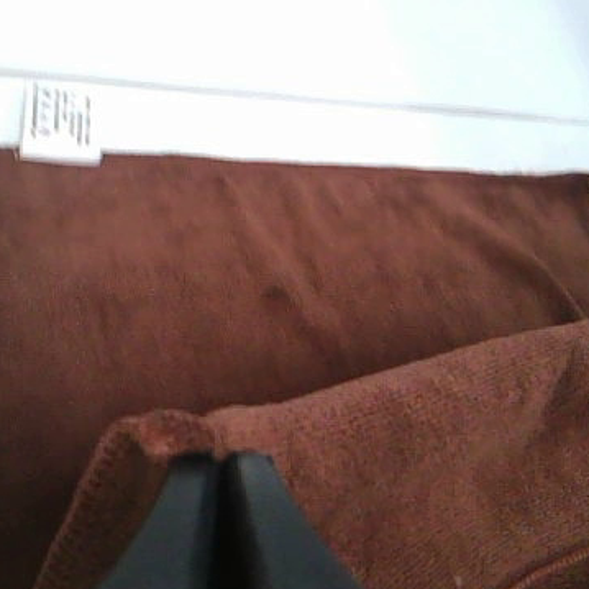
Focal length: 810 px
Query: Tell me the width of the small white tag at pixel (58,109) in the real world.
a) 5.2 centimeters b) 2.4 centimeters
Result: b) 2.4 centimeters
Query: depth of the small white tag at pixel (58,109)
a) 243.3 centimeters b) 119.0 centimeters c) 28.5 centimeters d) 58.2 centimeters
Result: c) 28.5 centimeters
